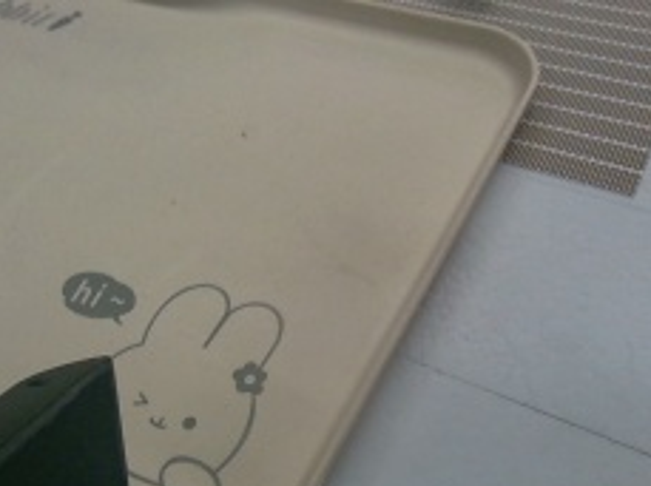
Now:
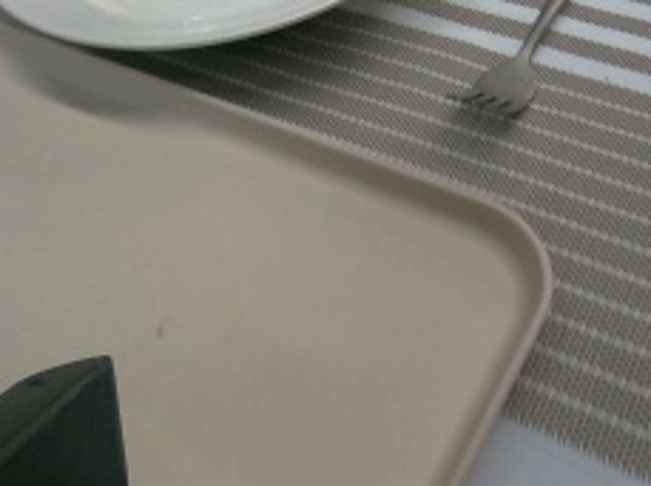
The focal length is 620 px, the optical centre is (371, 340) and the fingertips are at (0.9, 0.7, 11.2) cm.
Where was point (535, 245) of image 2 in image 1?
[523, 50]
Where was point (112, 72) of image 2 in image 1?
out of view
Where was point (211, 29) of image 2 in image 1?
out of view
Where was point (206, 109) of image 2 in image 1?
out of view
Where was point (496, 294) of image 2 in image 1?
[494, 91]
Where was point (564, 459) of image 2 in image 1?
[555, 184]
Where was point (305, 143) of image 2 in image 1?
[341, 6]
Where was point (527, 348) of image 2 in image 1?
[516, 121]
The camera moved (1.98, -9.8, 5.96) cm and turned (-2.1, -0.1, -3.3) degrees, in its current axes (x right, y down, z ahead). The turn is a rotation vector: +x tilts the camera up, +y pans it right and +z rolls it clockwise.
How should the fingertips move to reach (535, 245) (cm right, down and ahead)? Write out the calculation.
Match in image 1: (523, 50)
Lens distortion: small
Corrected for the turn = (523, 50) rotated by (2.1, 0.1, 3.3) degrees = (544, 31)
Shift in y = 31 - 245 = -214 px
Pixels from centre = 31 - 340 = -309 px
Depth = (focal length * move down - pixels from centre * move ahead) / shift = (620 * (-9.8) - (-309) * 5.96) / (-214) = (-6076 - (-1841.64)) / (-214) = -4234.36 / (-214) = 19.8 cm
Right of the camera = (x - centre x) * depth / focal length = (535 - 371) * 19.8 / 620 = 5.2 cm
Down from the camera = (y - centre y) * depth / focal length = (245 - 340) * 19.8 / 620 = -3.0 cm
Offset = (right, down, depth) - fingertips = (5.2, -3.0, 19.8) - (0.9, 0.7, 11.2) = (4.3, -3.7, 8.6) cm
Between the fingers? no
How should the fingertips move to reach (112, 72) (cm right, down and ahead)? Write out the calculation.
Match in image 1: out of view, so can't triangulate
Depth: about 25.8 cm
Right of the camera = (x - centre x) * depth / focal length = (112 - 371) * 25.8 / 620 = -10.8 cm
Down from the camera = (y - centre y) * depth / focal length = (72 - 340) * 25.8 / 620 = -11.2 cm
Offset = (right, down, depth) - fingertips = (-10.8, -11.2, 25.8) - (0.9, 0.7, 11.2) = (-11.7, -11.9, 14.6) cm
Between the fingers? no
